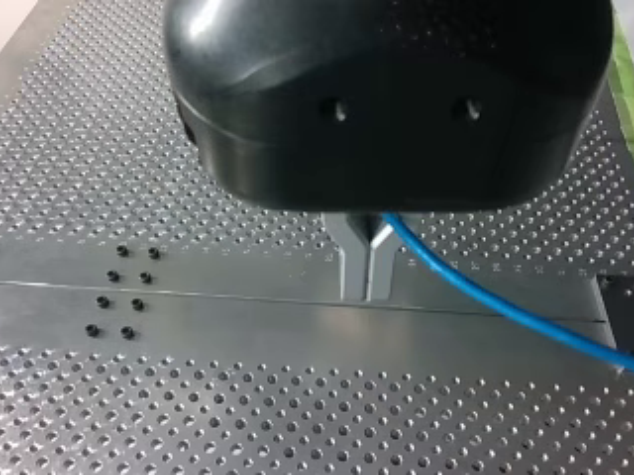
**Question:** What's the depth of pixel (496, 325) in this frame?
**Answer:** 52.6 centimetres

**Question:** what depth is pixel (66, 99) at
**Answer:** 73.8 centimetres

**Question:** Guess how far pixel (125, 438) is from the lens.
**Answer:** 45.3 centimetres

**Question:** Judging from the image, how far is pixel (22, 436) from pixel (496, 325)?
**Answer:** 39.4 centimetres

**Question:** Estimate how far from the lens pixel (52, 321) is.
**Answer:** 52.3 centimetres

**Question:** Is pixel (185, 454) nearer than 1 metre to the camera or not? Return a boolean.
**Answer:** true

